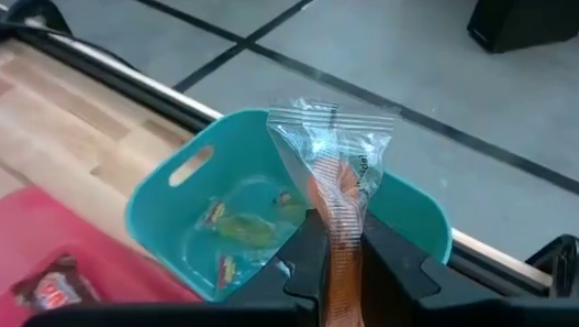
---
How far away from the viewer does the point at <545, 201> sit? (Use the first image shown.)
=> 1.38 m
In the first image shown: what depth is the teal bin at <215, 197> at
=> 0.33 m
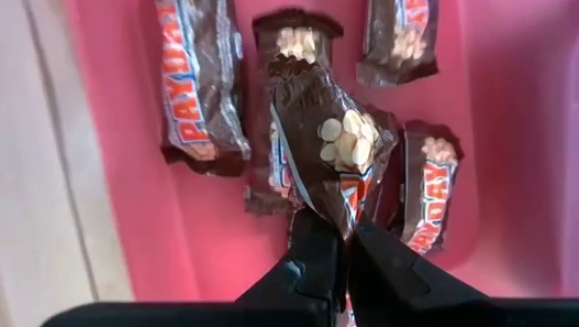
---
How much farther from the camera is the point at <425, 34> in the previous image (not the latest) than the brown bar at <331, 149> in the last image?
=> 2.05 m
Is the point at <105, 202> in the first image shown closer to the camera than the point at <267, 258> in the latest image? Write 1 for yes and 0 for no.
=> 0
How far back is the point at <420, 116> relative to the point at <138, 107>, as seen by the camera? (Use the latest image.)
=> 0.03 m
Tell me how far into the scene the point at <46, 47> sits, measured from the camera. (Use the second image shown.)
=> 0.16 m
